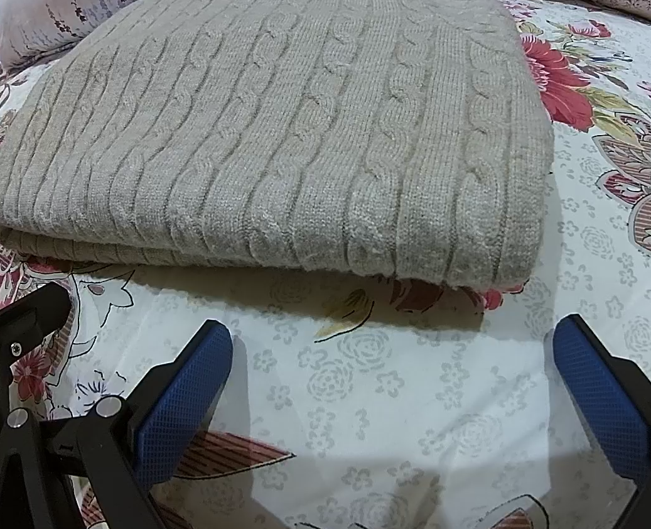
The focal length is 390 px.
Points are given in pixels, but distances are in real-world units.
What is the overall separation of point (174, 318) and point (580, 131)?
19.0 cm

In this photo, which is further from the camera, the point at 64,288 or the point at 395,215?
the point at 64,288

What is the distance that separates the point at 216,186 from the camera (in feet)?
0.325

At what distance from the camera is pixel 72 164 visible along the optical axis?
4.77 inches

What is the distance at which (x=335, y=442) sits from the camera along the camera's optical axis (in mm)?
97

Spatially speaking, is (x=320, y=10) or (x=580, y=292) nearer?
(x=580, y=292)

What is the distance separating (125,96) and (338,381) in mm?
134

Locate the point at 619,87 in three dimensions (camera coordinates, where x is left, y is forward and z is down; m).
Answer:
(-0.173, 0.163, -0.102)

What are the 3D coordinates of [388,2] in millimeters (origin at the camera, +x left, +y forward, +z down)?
(-25, 147, -119)

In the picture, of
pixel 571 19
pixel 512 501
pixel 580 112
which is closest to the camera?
pixel 512 501

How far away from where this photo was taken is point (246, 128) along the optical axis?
11.4 cm

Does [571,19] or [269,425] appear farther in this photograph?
[571,19]

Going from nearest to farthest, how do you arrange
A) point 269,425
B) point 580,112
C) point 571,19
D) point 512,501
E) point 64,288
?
point 512,501 → point 269,425 → point 64,288 → point 580,112 → point 571,19

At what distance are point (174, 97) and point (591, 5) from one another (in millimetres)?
360

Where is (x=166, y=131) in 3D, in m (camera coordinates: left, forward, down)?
(0.056, 0.119, -0.043)

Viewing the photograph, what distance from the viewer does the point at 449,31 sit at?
0.128 m

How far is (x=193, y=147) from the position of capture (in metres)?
0.111

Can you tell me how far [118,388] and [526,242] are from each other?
0.423 ft

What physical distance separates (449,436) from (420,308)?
1.56 inches

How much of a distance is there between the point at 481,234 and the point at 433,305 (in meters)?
0.040

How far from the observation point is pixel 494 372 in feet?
0.323

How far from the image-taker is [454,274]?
85 millimetres

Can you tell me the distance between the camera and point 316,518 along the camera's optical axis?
0.283ft
